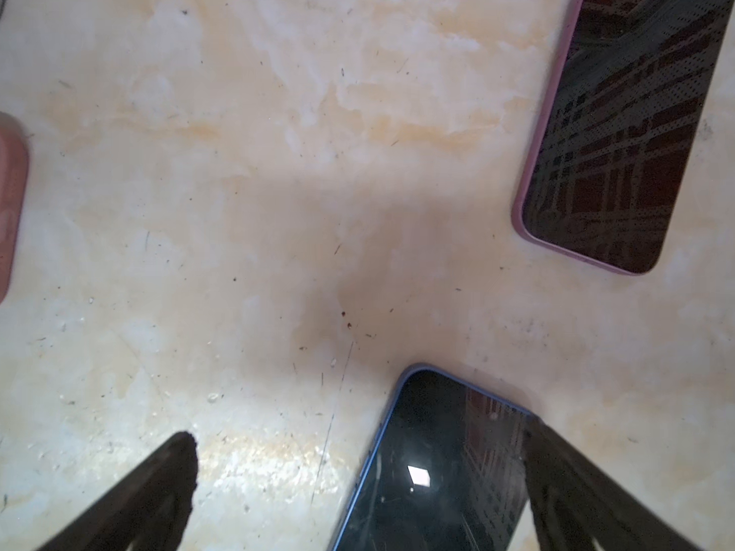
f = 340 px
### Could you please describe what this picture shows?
Two dark-screened phones, one with a pink rim and one with a blue rim, lie on a pale, speckled surface, with part of a pink object at the left edge and dark gripper fingers at the bottom.

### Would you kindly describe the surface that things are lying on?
A cream, marbled surface with dark specks

### Depth estimate for the blue-rimmed phone at <437, 483>, please. Tell me briefly.
5.8 inches from the camera.

### distance camera pixel <58, 64>
Tell me briefly.
Somewhere near 5.4 inches.

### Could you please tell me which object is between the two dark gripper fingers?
The phone with the blue rim

### From the camera, how far is pixel <267, 317>? Tell me briefly.
Estimated at 5.8 inches.

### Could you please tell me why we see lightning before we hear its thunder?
Light travels through air much faster than sound does.

